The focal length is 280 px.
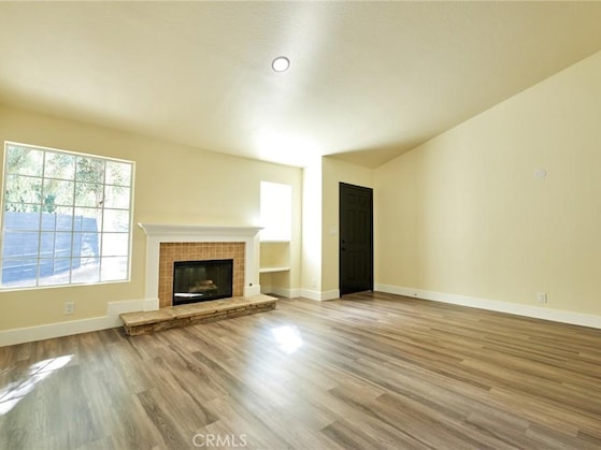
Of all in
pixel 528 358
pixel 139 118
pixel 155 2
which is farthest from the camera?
pixel 139 118

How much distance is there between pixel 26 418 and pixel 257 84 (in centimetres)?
327

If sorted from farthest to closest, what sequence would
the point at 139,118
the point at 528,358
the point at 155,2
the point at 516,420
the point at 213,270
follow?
the point at 213,270
the point at 139,118
the point at 528,358
the point at 155,2
the point at 516,420

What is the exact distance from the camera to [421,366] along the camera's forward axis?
97.6 inches

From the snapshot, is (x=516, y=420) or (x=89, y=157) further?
(x=89, y=157)

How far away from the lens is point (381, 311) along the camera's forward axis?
14.2 feet

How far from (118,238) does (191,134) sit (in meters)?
1.66

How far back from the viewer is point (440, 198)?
17.0 feet

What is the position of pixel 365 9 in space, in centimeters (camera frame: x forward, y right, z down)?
(248, 55, -186)

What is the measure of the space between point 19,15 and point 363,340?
159 inches

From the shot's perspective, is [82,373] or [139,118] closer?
[82,373]

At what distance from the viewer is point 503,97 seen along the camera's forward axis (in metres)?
4.29

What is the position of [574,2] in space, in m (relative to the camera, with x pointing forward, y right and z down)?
(2.83, 2.64, -2.15)

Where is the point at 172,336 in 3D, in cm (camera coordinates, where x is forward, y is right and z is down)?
(313, -143, 124)

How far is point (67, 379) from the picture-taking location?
2.14 m

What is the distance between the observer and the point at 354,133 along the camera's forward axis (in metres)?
4.47

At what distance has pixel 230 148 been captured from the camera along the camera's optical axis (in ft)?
14.4

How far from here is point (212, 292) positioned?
4.33 meters

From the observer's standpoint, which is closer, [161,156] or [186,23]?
[186,23]

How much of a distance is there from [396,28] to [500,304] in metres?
4.11

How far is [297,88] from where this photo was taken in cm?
326

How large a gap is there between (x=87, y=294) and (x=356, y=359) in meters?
3.07

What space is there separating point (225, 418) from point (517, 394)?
2007 millimetres
